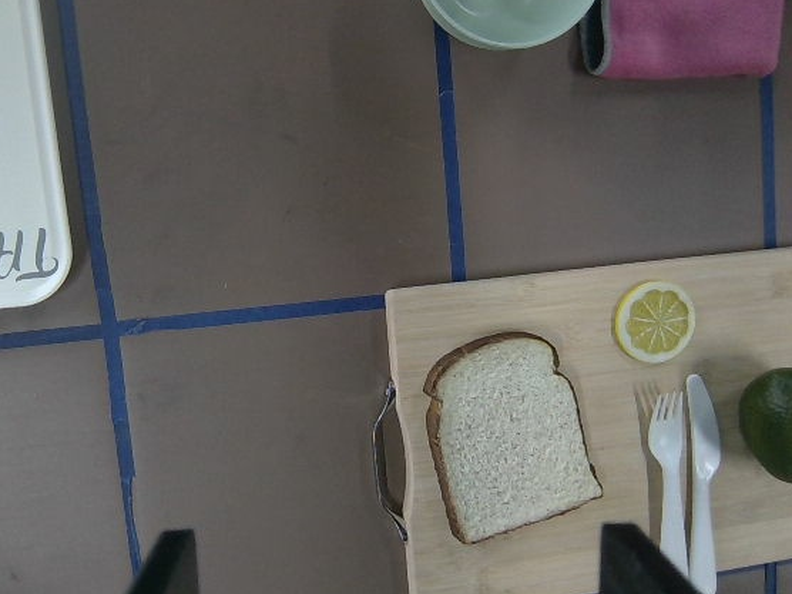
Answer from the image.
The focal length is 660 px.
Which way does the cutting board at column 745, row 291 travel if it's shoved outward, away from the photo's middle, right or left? right
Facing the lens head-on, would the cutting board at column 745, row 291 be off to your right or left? left
